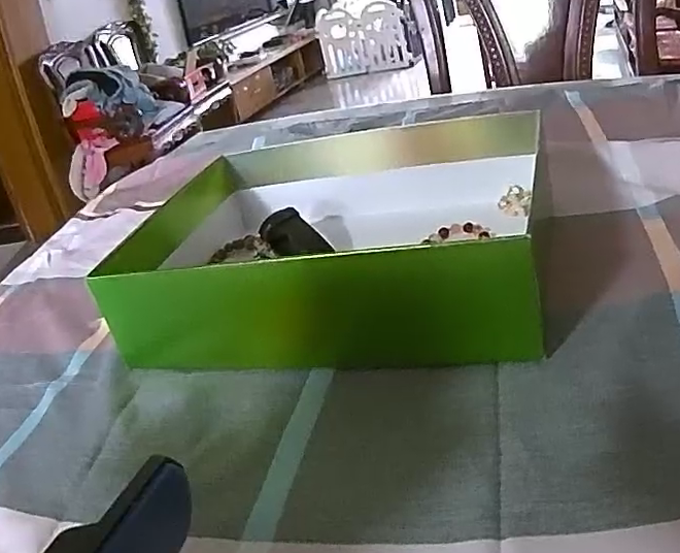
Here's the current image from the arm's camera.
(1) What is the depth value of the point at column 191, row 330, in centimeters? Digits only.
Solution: 37
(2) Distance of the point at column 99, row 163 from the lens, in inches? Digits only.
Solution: 122
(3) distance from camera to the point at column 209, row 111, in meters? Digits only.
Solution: 3.69
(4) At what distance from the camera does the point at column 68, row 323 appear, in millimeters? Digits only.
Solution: 507
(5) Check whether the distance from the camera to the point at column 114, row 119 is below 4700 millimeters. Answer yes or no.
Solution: yes
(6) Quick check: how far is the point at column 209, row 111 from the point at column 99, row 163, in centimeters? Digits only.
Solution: 85
